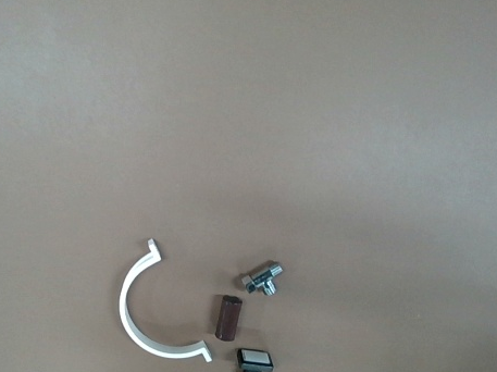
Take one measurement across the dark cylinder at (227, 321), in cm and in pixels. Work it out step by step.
Physical size ≈ 6.8 cm
Endpoints: (224, 340), (233, 296)
Size in the image = sqrt((233 - 224)^2 + (340 - 296)^2) = 45 px
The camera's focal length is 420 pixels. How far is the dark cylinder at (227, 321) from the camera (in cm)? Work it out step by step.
Distance = focal length * physical size / size in the image = 420 * 6.8 / 45 = 63.5 cm
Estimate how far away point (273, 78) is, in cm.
55.3
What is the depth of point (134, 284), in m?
0.607
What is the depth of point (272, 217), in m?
0.599
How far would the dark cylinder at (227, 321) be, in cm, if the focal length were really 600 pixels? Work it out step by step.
Distance = focal length * physical size / size in the image = 600 * 6.8 / 45 = 90.7 cm
